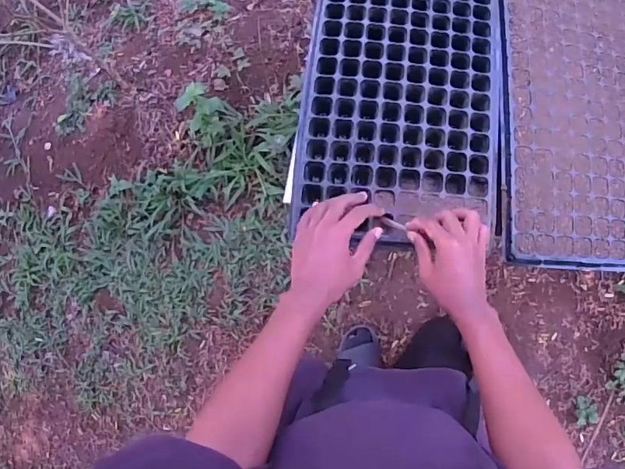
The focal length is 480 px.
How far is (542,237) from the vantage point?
2.018 feet

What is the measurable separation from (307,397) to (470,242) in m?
0.25

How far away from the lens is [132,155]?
147.7cm

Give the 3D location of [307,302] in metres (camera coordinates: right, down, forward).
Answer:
(-0.006, 0.072, 0.502)

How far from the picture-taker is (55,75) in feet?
5.50

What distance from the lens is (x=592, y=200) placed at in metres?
0.62

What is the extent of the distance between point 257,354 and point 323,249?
141 millimetres

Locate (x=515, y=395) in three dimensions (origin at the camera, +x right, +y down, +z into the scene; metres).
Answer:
(0.190, 0.152, 0.405)

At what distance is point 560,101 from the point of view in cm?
63.6

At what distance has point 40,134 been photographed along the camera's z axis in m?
1.52

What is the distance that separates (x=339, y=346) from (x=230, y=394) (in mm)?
985

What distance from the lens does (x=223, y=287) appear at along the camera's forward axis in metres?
1.43

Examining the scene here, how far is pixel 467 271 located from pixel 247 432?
29.7 centimetres

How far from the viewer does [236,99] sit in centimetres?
146.4

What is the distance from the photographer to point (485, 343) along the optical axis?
1.536ft

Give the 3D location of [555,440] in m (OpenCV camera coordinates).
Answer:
(0.216, 0.186, 0.361)
